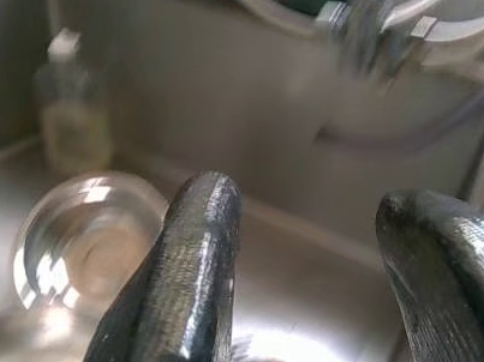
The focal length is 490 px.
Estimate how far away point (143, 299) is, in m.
0.060
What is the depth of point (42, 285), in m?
0.445
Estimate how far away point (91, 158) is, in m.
0.600
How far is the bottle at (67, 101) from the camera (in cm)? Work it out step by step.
Real size ≈ 7.5 cm
Endpoints: (40, 105), (106, 96)
Size in the image = √((106 - 40)² + (105 - 96)²) = 67 px
Depth = focal length × real size / size in the image = 490 × 7.5 / 67 = 54.9 cm
